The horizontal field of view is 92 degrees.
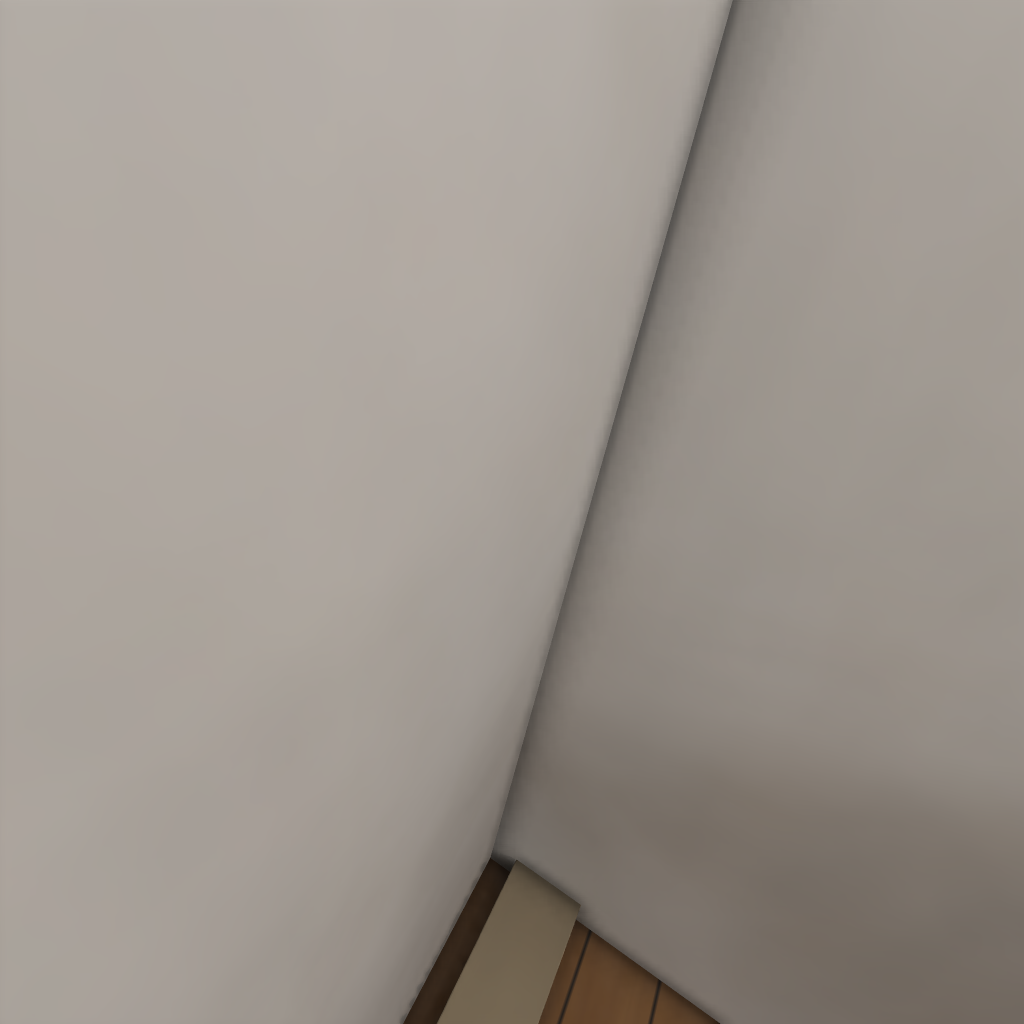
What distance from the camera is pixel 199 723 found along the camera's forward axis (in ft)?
0.344

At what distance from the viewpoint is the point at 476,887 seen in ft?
2.544

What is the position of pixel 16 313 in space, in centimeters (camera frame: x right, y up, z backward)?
(-5.5, 2.2, -5.5)

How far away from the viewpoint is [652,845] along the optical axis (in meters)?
0.562

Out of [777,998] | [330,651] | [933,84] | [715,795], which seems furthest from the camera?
[777,998]

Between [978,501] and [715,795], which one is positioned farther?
[715,795]

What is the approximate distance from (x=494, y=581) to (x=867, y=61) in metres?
0.278

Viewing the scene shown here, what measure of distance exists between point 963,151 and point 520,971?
0.905 m

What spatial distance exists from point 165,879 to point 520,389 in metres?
0.170

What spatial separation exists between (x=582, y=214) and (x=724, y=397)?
0.553 feet

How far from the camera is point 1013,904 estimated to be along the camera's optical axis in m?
0.367

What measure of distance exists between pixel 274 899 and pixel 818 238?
36.2cm

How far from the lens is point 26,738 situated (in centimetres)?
7.4

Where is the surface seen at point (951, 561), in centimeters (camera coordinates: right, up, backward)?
(25.0, -2.8, -28.1)

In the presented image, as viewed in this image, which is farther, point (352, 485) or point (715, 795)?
point (715, 795)

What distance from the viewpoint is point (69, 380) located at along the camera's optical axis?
0.062 m

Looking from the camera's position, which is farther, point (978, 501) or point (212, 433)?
point (978, 501)

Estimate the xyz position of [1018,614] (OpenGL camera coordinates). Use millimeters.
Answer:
(284, -58, -277)

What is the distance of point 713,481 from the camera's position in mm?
327

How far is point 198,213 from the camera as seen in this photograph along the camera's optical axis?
0.067 m

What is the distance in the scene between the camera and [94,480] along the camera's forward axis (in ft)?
0.225

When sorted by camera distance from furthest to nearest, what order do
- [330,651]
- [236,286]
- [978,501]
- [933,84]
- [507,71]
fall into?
[978,501] → [933,84] → [330,651] → [507,71] → [236,286]

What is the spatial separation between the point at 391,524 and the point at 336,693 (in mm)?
56
